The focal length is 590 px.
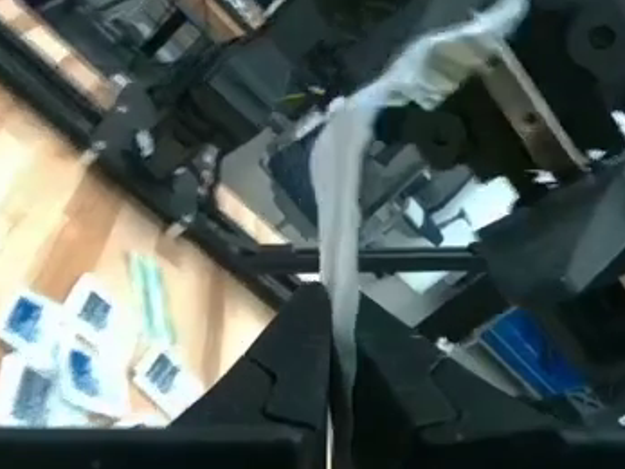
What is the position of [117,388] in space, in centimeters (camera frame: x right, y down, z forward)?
(-12.4, 9.8, 36.8)

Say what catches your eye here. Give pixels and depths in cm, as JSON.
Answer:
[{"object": "narrow pale green-white strip", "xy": [337, 242], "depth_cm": 9.4}]

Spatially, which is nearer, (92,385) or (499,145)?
(499,145)

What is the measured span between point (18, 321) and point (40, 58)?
31.6 centimetres

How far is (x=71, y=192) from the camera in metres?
0.47

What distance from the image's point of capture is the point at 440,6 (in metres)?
0.16

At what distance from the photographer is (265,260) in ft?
1.98

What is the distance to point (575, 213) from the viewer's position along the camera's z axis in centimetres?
15.7

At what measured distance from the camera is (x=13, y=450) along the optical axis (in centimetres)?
3.4

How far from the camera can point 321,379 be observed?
7.0cm

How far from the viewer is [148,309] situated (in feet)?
1.48

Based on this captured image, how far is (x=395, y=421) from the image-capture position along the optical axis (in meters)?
0.07

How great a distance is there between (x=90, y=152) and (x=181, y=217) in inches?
4.01

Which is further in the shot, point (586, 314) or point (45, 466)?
point (586, 314)

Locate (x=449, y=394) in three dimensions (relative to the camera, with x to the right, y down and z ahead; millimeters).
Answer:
(15, 18, 67)

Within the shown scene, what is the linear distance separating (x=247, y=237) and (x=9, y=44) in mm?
297

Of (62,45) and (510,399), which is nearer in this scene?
(510,399)

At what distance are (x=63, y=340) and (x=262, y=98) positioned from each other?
0.27 meters
